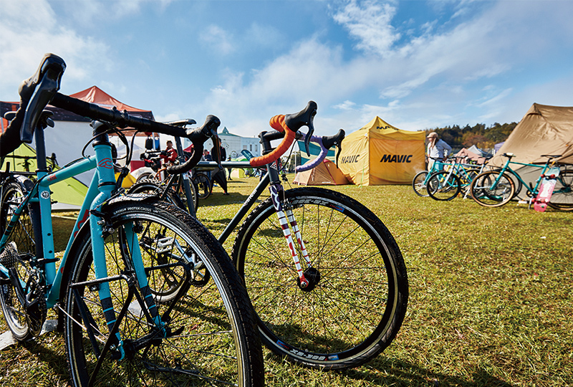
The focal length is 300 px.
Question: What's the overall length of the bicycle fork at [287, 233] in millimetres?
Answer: about 419 mm

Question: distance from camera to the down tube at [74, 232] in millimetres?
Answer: about 998 mm

